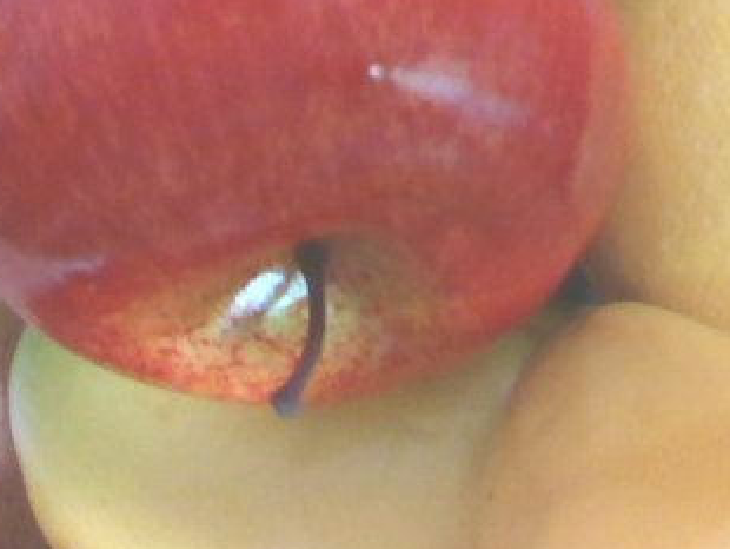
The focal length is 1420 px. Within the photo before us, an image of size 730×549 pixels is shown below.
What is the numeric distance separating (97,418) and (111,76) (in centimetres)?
6.4

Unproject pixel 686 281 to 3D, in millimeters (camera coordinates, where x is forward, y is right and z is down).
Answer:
(171, 39, 1)

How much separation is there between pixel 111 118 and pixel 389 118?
0.026 m

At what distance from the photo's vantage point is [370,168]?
0.142 metres

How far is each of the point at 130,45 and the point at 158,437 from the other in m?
0.065

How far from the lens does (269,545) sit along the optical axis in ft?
0.603

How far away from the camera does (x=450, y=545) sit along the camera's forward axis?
0.590 feet

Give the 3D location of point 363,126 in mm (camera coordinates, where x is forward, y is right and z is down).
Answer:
(140, 0, -15)

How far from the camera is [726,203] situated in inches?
6.61

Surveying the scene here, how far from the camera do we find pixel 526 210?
0.153m

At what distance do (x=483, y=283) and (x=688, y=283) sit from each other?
2.9cm

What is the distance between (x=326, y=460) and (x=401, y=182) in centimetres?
5.1

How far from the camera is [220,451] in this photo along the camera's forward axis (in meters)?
0.185

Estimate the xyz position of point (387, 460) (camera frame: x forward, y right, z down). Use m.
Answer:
(0.182, 0.003, 0.023)

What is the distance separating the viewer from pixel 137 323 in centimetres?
15.4

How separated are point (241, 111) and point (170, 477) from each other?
6.5 centimetres

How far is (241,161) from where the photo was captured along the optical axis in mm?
140

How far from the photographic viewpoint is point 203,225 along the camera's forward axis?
14.3 cm
